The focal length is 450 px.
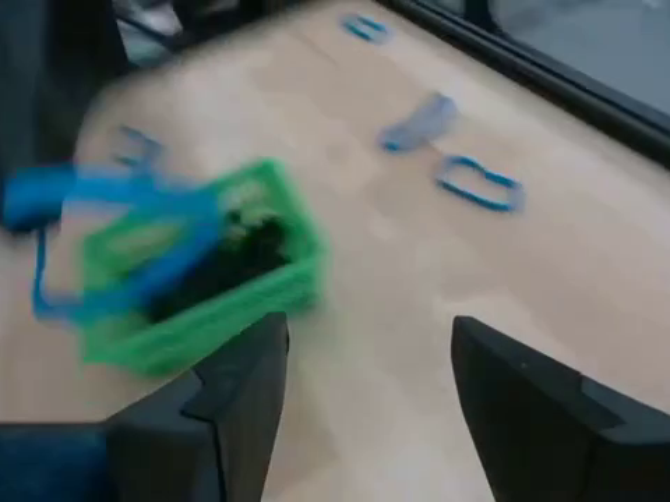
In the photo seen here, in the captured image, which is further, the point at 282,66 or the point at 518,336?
the point at 282,66

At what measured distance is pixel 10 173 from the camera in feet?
0.332

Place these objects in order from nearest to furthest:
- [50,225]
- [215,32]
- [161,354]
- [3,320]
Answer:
[50,225]
[161,354]
[3,320]
[215,32]

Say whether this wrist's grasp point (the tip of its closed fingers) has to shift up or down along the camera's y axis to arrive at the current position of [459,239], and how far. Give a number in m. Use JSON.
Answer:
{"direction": "up", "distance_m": 0.028}

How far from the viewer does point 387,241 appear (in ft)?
1.096

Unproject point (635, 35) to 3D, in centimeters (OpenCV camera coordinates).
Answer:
(127.8, -91.6, 192.0)

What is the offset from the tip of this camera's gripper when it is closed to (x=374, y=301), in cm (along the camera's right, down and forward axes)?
(1.7, 1.5, 19.4)

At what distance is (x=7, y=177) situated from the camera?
10.1cm

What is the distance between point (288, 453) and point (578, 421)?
0.217 metres

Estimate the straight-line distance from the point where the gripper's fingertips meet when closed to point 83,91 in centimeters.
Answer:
11.1

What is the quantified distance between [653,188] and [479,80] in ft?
0.634

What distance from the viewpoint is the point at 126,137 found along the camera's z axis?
0.500 meters

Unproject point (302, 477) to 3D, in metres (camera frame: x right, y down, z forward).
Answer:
(-0.018, 0.122, 0.240)

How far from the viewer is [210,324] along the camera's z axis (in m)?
0.257

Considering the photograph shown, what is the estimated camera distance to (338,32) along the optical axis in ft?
1.861

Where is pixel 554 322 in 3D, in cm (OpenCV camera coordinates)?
(13.1, 4.3, 27.0)

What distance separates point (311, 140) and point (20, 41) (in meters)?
0.331

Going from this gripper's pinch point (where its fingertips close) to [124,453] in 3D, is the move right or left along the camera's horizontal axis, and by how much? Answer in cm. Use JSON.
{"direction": "left", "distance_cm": 2.7}

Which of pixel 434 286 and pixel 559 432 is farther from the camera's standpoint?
pixel 434 286

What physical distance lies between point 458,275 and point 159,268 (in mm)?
204

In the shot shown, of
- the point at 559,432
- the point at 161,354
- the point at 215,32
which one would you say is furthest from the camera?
the point at 215,32

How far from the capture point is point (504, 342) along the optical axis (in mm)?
89

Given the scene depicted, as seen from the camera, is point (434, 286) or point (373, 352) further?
point (434, 286)

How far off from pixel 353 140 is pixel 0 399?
0.341 meters

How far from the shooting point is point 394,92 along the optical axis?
0.457m

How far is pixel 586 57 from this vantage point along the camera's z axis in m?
1.882

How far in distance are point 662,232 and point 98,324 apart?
35.9cm
